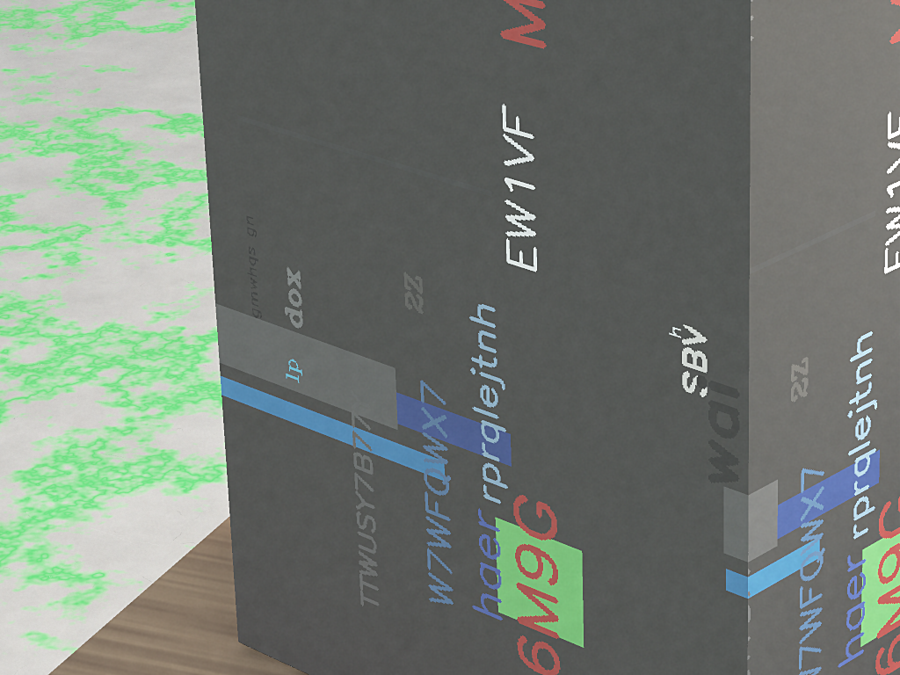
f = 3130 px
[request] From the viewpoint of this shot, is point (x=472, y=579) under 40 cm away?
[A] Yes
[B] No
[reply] [B] No
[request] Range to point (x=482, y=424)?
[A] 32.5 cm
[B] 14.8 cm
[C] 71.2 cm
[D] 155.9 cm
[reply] [C] 71.2 cm
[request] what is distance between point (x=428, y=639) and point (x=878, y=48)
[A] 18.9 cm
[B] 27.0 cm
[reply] [A] 18.9 cm
